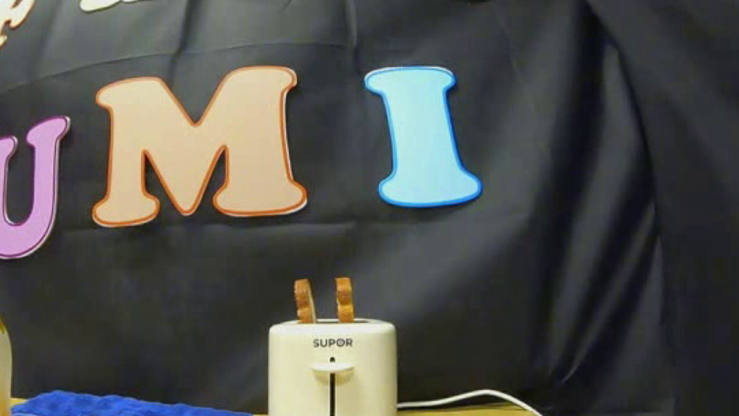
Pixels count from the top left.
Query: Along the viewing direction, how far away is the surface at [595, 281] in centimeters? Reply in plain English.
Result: Roughly 71.1 cm from the viewpoint.
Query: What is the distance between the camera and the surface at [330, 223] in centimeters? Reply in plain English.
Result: Depth: 73.8 cm.
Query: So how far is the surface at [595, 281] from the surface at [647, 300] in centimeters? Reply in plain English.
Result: approx 13.7 cm
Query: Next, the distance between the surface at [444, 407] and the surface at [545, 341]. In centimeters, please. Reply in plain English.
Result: They're about 22.1 cm apart.
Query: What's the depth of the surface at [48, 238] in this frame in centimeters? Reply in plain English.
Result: The camera is 67.8 cm from the surface at [48, 238].
